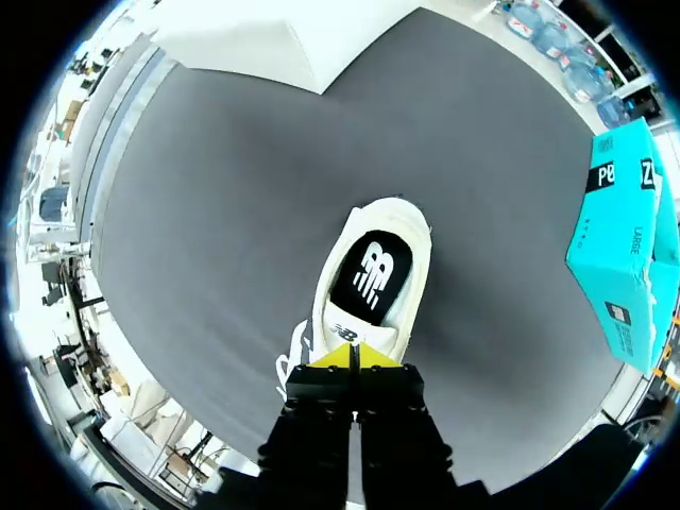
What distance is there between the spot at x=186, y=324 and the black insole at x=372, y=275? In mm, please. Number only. 317
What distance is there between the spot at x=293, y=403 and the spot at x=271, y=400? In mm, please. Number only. 288
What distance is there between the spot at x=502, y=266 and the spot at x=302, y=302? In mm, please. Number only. 244
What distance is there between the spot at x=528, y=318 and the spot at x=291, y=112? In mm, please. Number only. 416
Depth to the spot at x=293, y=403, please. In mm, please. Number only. 64
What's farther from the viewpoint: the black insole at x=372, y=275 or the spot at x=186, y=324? spot at x=186, y=324
